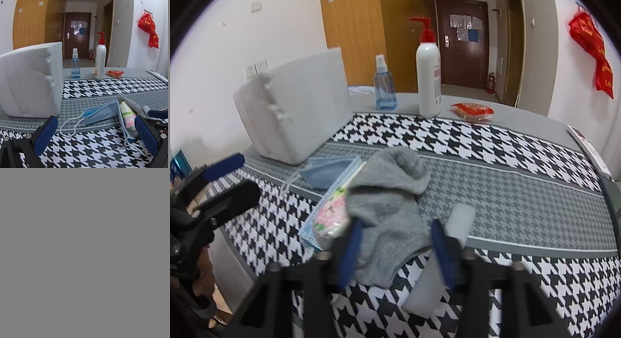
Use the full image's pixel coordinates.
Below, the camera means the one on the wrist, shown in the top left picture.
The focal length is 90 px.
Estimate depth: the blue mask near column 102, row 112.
Around 19.1 cm.

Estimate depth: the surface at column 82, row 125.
Around 19.3 cm.

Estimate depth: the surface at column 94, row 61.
Around 357.5 cm.

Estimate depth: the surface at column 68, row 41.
Around 344.8 cm.

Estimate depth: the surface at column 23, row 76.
Around 14.9 cm.

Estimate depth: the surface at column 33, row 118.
Around 20.2 cm.

